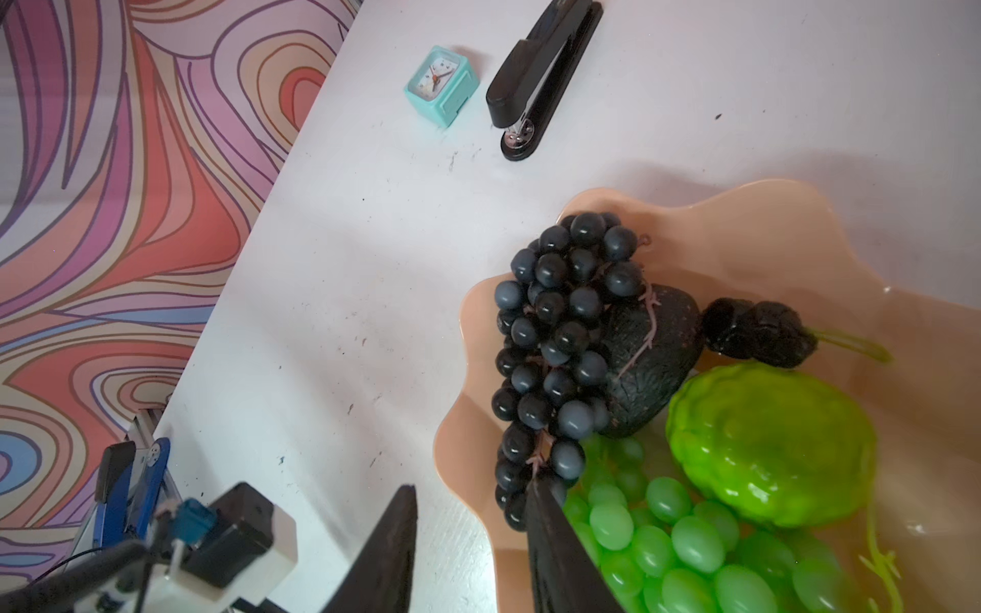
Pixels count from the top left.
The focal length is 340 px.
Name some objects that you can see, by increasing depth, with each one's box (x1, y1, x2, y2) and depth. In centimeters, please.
green bumpy fruit: [666, 362, 876, 528]; 13.5 cm
dark wrinkled fruit: [739, 301, 818, 368]; 15.8 cm
dark wrinkled fruit: [552, 320, 590, 355]; 17.6 cm
dark wrinkled fruit: [603, 261, 644, 298]; 17.8 cm
dark wrinkled fruit: [501, 422, 535, 464]; 18.2 cm
dark wrinkled fruit: [534, 291, 566, 326]; 18.2 cm
dark wrinkled fruit: [603, 226, 638, 262]; 18.3 cm
dark wrinkled fruit: [568, 248, 600, 284]; 18.4 cm
dark wrinkled fruit: [535, 253, 568, 289]; 18.5 cm
dark wrinkled fruit: [702, 298, 753, 359]; 18.5 cm
dark wrinkled fruit: [495, 459, 531, 493]; 18.6 cm
dark wrinkled fruit: [569, 212, 607, 247]; 18.7 cm
dark wrinkled fruit: [601, 285, 703, 438]; 18.8 cm
dark wrinkled fruit: [539, 225, 571, 254]; 19.4 cm
black grape bunch: [492, 213, 645, 531]; 19.4 cm
dark wrinkled fruit: [510, 248, 538, 284]; 19.9 cm
dark wrinkled fruit: [492, 387, 521, 421]; 19.9 cm
black stapler: [486, 0, 603, 161]; 28.0 cm
turquoise alarm clock: [404, 46, 479, 128]; 35.5 cm

